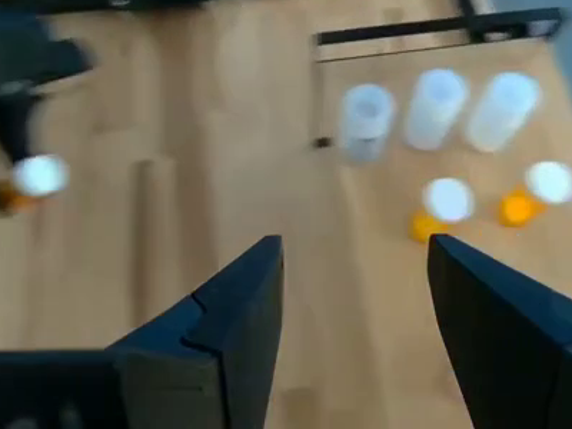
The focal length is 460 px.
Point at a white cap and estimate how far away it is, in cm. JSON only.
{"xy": [448, 195], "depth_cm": 26.8}
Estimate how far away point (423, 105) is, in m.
0.305
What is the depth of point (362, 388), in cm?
41.8
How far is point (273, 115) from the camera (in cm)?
52.3
